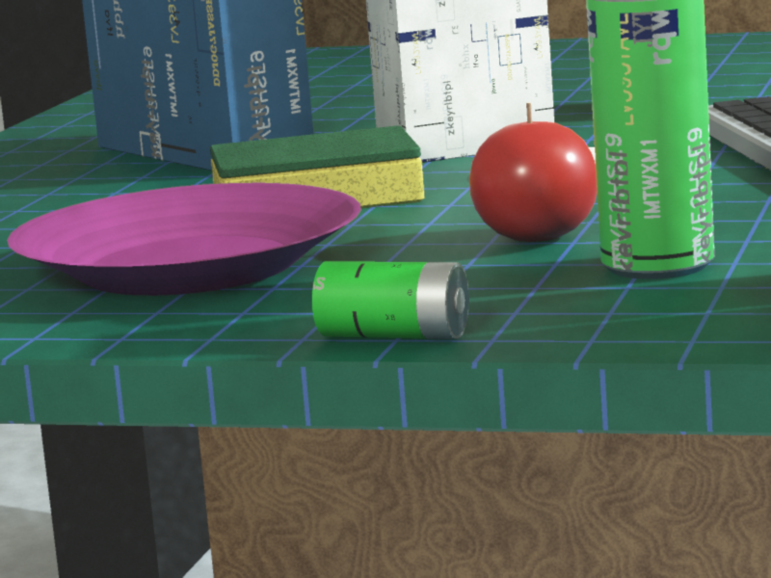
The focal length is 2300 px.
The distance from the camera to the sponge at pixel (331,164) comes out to 49.0 inches.
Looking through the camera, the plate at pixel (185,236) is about 47.3 inches away.
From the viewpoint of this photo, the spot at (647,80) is 40.7 inches away.
